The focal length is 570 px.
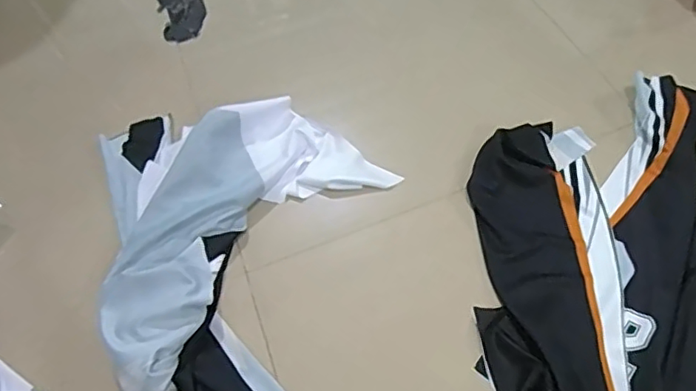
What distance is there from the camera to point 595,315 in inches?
24.81

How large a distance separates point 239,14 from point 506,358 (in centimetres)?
180.9

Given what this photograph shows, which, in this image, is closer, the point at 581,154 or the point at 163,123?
the point at 581,154

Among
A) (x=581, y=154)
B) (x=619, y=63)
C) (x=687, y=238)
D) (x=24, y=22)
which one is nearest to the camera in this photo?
(x=687, y=238)

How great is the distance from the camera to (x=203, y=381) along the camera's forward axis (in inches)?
25.63

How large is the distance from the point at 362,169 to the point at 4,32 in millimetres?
775

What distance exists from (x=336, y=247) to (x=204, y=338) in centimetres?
19.5

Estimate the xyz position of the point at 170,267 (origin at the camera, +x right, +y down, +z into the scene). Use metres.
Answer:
(-0.208, 0.086, 0.701)

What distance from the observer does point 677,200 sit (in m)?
0.70

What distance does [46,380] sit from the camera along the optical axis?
2.292 ft

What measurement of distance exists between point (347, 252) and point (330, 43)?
5.696 feet

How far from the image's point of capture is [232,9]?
6.864 ft

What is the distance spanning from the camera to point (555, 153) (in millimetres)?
768

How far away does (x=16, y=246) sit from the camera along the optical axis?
835 millimetres

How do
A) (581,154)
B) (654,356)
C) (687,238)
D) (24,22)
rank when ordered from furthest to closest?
(24,22) > (581,154) > (687,238) > (654,356)

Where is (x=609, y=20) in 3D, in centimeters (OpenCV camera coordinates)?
(43.4, -29.1, 90.6)

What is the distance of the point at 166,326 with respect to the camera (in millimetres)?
662

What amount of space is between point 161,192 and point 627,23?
766 mm

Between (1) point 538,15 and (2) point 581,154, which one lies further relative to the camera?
(1) point 538,15

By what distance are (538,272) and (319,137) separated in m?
0.36

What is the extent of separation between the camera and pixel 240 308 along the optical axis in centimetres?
72.7

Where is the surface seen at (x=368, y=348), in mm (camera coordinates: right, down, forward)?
(26, 181, 671)

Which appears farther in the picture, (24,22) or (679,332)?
(24,22)
